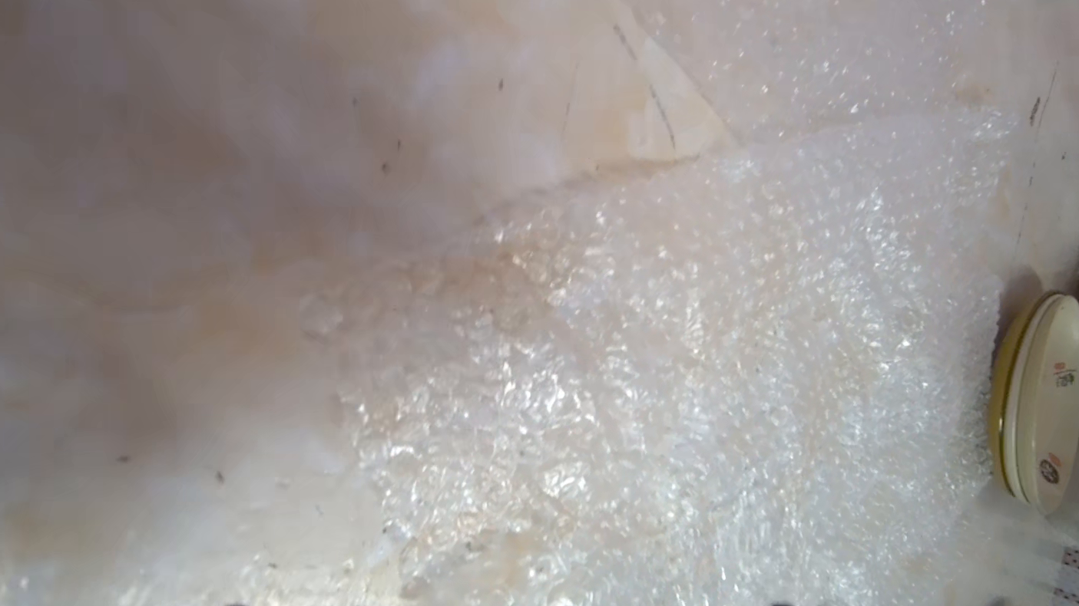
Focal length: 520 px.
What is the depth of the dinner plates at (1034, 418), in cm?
35.7
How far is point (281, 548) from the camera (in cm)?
14.0
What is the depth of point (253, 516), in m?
0.135
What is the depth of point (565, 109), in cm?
17.0
